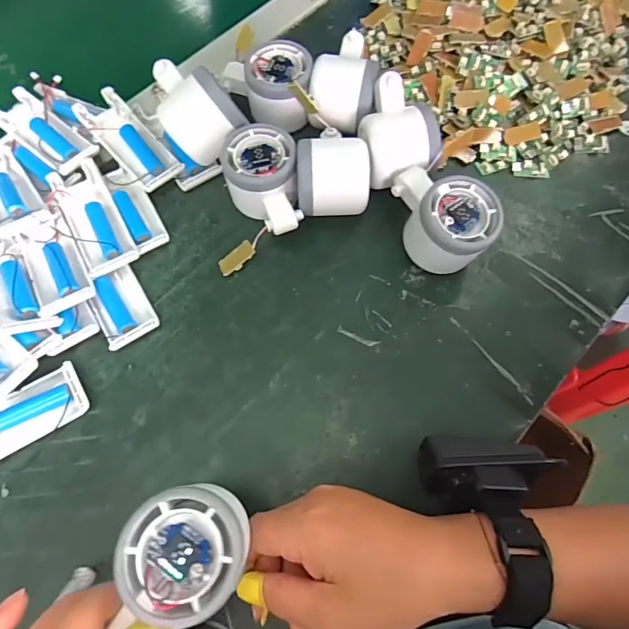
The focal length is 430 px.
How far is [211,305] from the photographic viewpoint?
1.122 ft

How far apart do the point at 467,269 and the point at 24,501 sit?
0.36m

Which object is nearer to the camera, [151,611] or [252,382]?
[151,611]

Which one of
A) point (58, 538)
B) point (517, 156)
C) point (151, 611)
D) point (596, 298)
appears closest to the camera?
point (151, 611)

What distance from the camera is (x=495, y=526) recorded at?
0.24 m

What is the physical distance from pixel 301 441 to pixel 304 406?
25 mm

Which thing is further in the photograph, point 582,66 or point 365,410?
point 582,66

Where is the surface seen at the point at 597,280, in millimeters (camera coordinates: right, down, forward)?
(221, -26, 337)

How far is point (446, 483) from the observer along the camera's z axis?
267mm

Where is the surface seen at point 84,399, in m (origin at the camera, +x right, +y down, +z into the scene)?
(-0.165, 0.061, 0.308)

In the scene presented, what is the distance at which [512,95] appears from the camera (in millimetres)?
385

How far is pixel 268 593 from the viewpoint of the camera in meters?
0.24

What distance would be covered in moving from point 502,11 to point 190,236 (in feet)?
1.19

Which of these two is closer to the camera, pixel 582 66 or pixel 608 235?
pixel 608 235

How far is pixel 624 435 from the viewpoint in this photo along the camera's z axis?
97.7 cm

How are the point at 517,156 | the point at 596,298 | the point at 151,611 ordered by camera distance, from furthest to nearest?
the point at 517,156, the point at 596,298, the point at 151,611

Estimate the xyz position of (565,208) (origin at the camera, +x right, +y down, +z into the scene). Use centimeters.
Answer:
(21.2, -9.0, 36.5)

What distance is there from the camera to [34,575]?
27.7 cm

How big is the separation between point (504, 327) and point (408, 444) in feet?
0.39

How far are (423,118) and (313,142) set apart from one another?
0.09 meters

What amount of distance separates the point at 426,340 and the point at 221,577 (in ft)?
0.68

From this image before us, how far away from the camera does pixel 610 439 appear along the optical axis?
982 millimetres

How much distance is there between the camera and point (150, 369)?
12.73 inches
